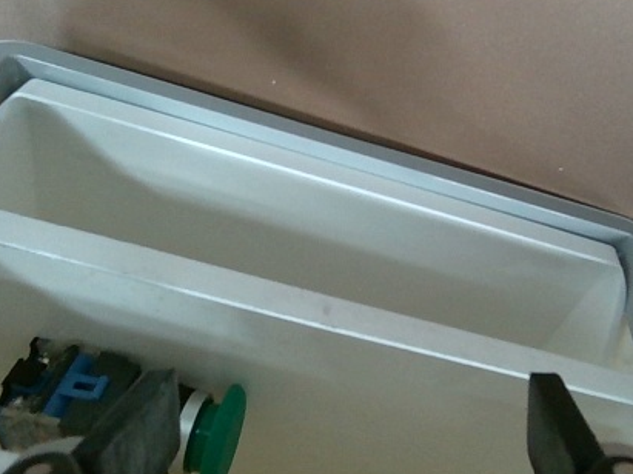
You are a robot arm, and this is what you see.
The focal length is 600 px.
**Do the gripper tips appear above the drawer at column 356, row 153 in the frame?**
No.

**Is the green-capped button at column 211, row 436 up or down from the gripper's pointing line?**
Shift down.

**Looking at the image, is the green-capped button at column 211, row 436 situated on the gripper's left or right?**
Left, judging by the image.

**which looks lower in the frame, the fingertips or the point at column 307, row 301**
The fingertips are lower in the frame.

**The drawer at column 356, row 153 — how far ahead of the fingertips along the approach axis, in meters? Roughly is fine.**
The drawer at column 356, row 153 is 0.08 meters ahead.

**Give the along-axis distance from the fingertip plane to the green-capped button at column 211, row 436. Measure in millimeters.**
32 millimeters forward.

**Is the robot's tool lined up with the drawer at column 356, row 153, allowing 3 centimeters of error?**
no

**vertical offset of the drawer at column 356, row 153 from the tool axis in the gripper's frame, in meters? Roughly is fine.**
You'd move 0.07 meters up.

